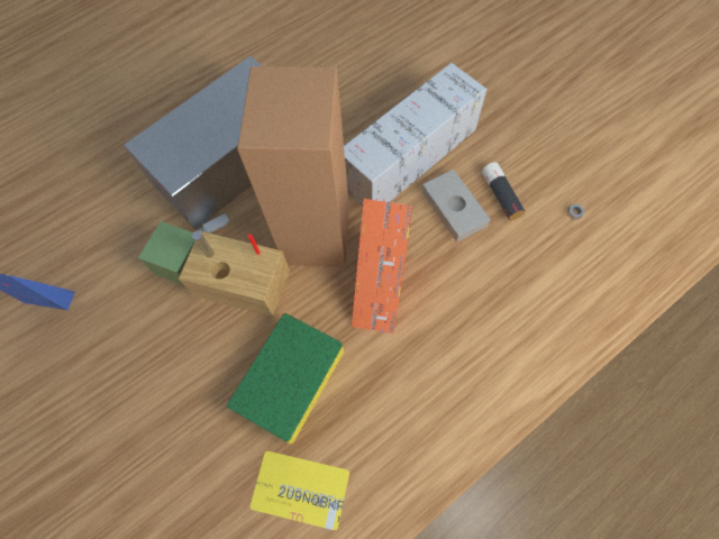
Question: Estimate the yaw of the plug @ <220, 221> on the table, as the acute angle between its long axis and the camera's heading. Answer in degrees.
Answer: 63

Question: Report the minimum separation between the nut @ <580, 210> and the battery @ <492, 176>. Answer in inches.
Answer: 2.0

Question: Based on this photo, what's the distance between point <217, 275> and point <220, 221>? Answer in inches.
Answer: 3.4

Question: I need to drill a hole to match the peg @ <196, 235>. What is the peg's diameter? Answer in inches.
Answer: 0.4

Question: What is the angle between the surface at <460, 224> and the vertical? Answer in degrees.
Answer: 89

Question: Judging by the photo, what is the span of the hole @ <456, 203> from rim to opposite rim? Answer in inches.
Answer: 0.8

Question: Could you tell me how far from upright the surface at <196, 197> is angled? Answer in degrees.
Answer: 0

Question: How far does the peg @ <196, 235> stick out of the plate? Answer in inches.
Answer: 1.7

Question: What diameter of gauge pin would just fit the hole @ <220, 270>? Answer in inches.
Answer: 0.8

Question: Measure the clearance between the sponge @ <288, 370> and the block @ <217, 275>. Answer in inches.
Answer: 0.7

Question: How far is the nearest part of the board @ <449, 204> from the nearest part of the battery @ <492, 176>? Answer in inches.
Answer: 0.9

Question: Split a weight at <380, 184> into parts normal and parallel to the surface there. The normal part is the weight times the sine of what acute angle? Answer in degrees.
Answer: 0

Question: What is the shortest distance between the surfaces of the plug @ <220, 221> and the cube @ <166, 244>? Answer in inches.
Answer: 0.6

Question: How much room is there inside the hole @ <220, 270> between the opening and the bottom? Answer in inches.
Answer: 0.7

